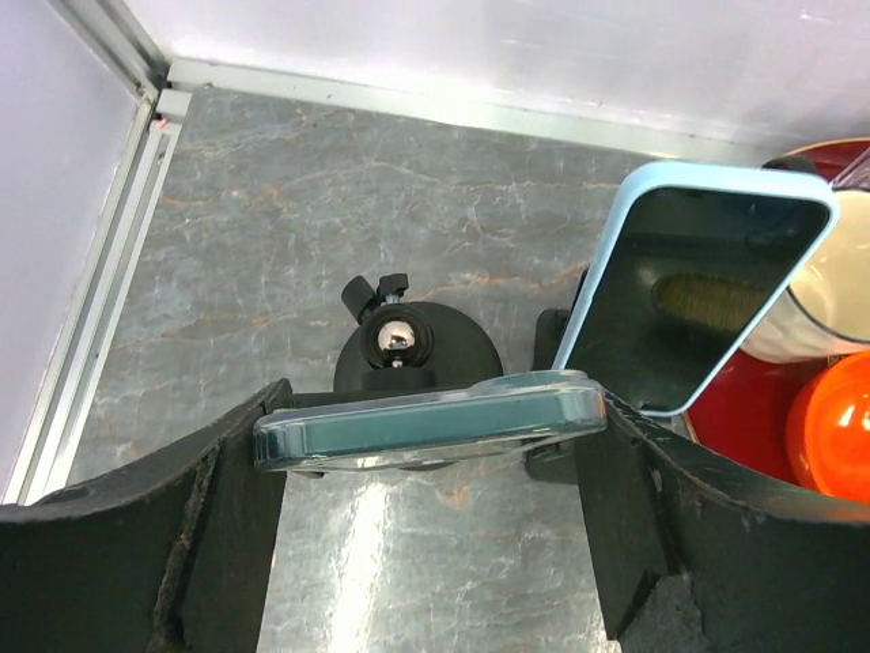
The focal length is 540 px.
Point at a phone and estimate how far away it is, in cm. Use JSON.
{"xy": [428, 426], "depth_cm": 10.5}
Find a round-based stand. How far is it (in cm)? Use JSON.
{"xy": [409, 347], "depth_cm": 19.4}
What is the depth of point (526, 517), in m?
0.341
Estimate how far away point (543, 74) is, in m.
0.384
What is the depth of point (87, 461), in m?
0.356
